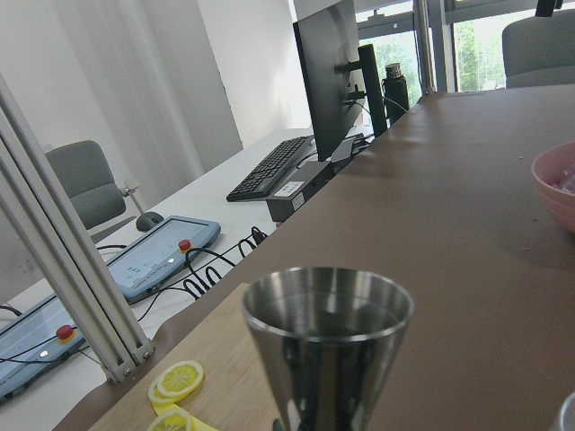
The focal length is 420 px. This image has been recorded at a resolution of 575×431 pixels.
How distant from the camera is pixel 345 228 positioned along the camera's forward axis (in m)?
0.77

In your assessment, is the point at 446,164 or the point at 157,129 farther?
the point at 157,129

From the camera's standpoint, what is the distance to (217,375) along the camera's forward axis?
0.52 meters

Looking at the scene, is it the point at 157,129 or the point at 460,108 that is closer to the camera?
the point at 460,108

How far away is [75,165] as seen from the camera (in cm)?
210.7

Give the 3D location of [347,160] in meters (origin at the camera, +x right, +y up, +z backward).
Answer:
(0.169, 0.165, -1.194)

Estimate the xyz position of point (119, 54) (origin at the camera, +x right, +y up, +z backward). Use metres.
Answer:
(-1.035, 1.004, -2.557)

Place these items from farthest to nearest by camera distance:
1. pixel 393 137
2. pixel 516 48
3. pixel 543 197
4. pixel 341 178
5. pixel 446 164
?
pixel 516 48
pixel 393 137
pixel 341 178
pixel 446 164
pixel 543 197

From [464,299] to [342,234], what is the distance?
0.852 feet

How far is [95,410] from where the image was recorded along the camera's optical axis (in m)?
0.54

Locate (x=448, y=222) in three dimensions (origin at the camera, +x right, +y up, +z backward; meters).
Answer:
(0.270, -0.007, -0.703)

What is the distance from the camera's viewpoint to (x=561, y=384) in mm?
411

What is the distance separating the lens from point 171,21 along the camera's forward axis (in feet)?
7.41

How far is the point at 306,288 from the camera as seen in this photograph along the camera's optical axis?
23.2 cm

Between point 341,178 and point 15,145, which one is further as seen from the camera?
point 341,178

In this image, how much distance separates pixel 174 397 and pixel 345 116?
0.86 metres

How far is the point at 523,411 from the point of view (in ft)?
1.30

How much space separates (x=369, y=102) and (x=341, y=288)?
3.317 ft

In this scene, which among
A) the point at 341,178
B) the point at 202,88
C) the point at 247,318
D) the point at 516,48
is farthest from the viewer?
the point at 202,88

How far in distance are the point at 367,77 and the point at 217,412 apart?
0.93m

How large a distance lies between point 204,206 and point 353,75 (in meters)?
0.59

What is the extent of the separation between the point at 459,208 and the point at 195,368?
507 millimetres

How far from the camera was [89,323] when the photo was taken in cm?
53.0
